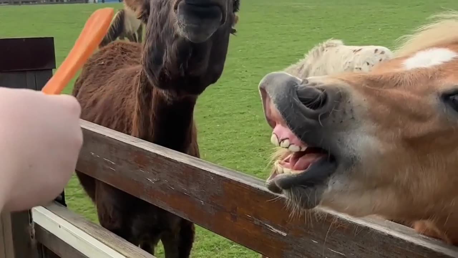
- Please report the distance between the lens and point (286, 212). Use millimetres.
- 1182 millimetres
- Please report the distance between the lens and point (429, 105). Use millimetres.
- 1045 millimetres
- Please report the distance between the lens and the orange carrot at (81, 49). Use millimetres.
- 1012 millimetres
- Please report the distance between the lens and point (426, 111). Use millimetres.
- 1045 millimetres
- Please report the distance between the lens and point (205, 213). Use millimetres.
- 1333 millimetres
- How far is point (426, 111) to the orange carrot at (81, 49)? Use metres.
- 0.443 metres
